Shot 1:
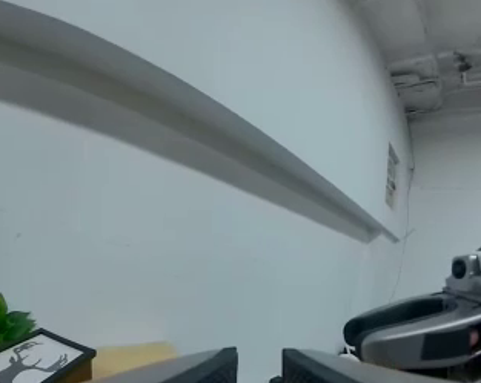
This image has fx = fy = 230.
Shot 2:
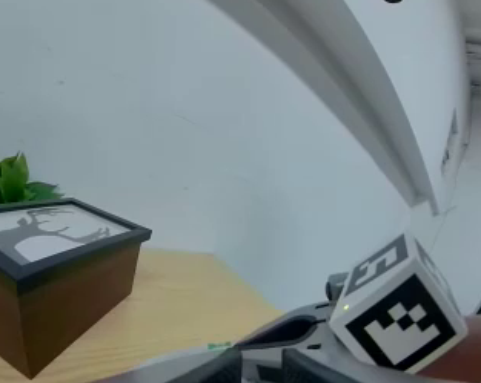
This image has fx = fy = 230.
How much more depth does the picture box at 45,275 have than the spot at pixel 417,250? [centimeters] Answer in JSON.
{"estimate_cm": 3.5}
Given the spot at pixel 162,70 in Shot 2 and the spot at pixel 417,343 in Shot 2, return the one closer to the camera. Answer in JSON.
{"estimate": "spot at pixel 417,343 in Shot 2"}
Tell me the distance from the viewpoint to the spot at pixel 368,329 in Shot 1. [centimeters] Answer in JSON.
{"estimate_cm": 16.1}
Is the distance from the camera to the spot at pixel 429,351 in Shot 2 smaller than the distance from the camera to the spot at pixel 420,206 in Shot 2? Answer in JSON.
{"estimate": true}
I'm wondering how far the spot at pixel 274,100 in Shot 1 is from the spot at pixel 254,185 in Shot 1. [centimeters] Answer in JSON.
{"estimate_cm": 34.4}
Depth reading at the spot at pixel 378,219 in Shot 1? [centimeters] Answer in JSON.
{"estimate_cm": 160.6}
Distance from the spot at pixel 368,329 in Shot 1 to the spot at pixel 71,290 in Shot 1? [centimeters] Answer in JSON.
{"estimate_cm": 67.2}
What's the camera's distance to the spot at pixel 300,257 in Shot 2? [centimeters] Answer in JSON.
{"estimate_cm": 89.4}
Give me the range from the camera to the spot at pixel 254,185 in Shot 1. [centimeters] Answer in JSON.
{"estimate_cm": 96.3}
